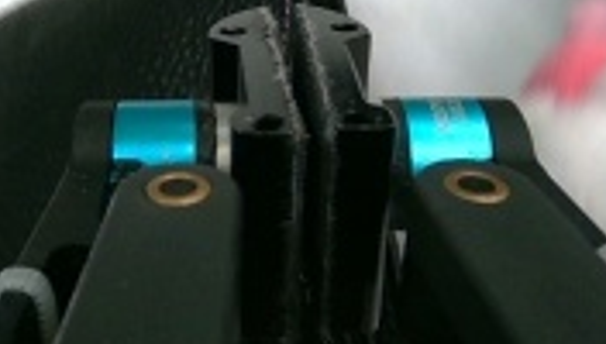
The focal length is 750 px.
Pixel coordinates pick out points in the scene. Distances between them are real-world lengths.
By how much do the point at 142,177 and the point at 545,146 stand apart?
57mm

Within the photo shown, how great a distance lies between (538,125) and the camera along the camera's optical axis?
0.364 feet

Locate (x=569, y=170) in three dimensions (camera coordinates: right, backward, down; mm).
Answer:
(35, -103, 0)

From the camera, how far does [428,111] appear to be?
9.2 centimetres

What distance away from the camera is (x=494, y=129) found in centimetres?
9.1

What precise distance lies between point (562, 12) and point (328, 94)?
0.315 ft

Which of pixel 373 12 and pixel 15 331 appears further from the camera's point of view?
pixel 373 12

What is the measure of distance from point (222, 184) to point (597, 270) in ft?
0.118

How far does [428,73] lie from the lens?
0.539 feet

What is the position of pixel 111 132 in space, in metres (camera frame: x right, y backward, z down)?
(-0.023, -0.090, -0.005)

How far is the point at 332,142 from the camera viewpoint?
0.287ft

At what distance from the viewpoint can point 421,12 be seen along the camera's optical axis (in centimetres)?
17.2

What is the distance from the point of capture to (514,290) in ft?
0.213

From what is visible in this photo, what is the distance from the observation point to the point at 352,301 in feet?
0.310

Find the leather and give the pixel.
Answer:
[80,46]

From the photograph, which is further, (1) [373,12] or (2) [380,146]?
(1) [373,12]

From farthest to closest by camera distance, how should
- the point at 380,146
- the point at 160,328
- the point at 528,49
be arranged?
the point at 528,49 > the point at 380,146 > the point at 160,328
